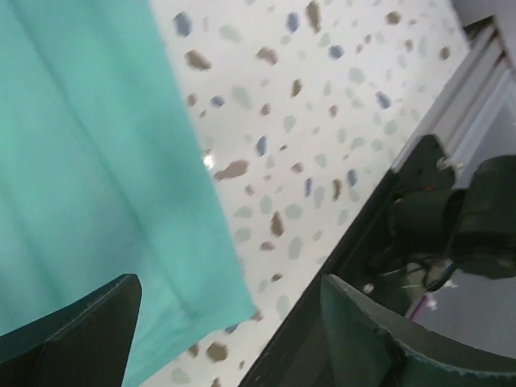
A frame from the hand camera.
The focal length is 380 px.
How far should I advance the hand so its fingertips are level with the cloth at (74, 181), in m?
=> approx. 0.091 m
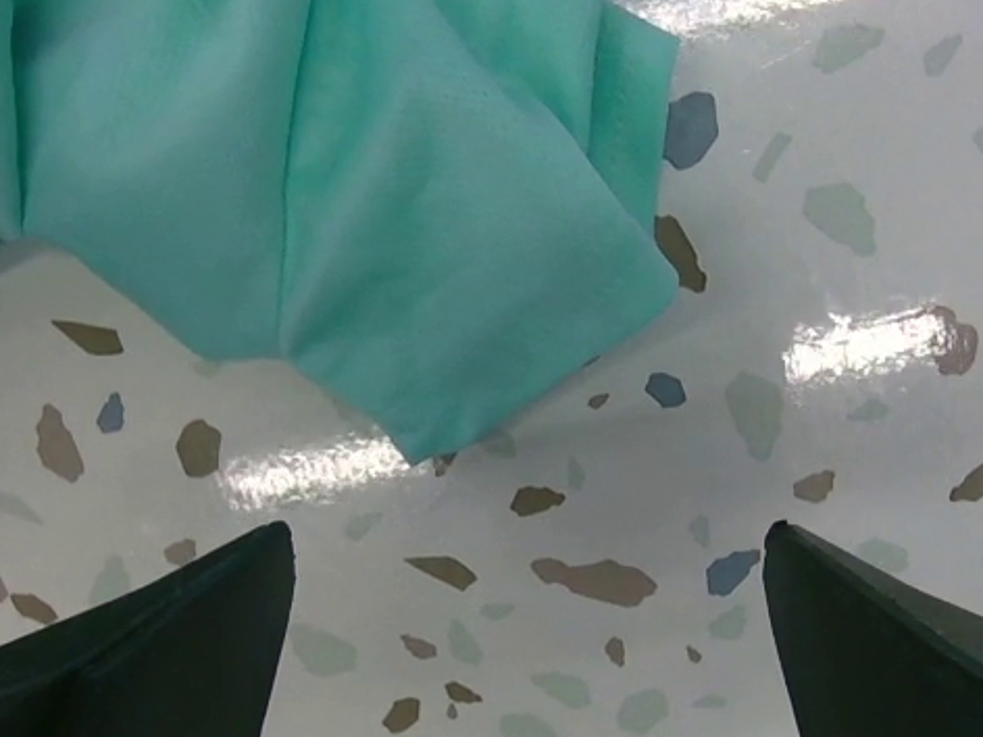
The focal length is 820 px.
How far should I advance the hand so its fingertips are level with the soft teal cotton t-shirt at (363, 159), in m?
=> approx. 0.057 m
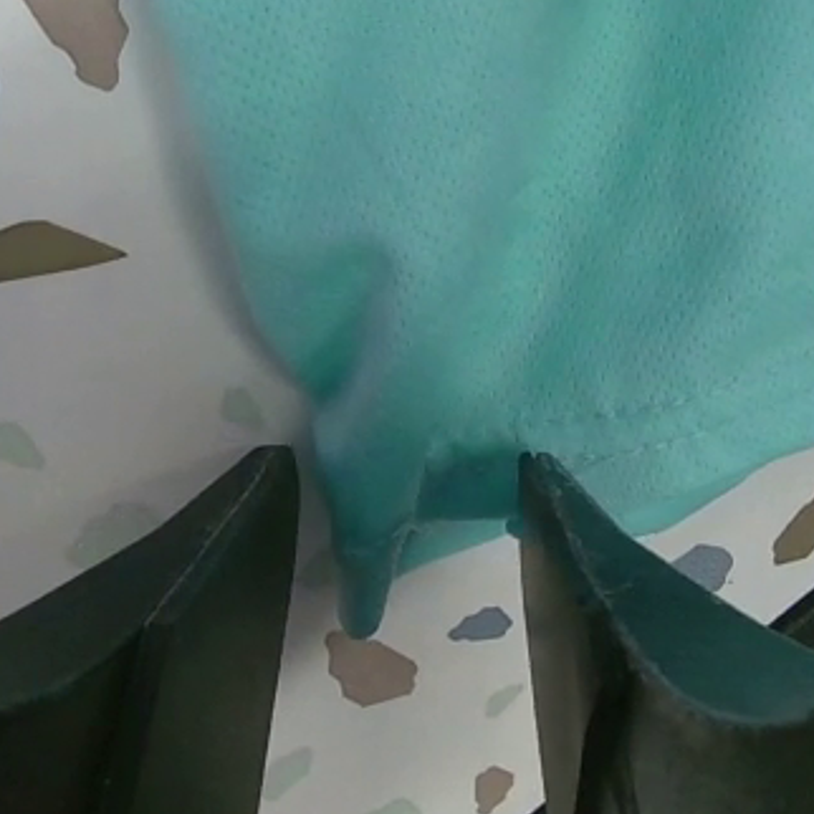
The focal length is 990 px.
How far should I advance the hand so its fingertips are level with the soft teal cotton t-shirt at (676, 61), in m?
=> approx. 0.036 m
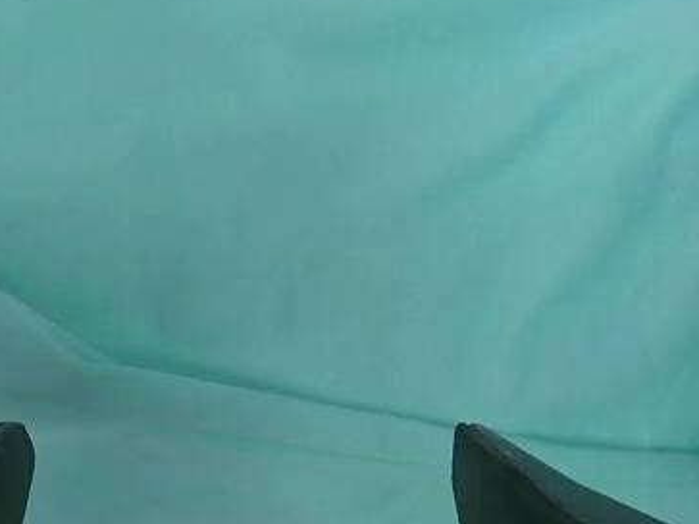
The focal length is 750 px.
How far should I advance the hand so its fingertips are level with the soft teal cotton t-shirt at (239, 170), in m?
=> approx. 0.115 m
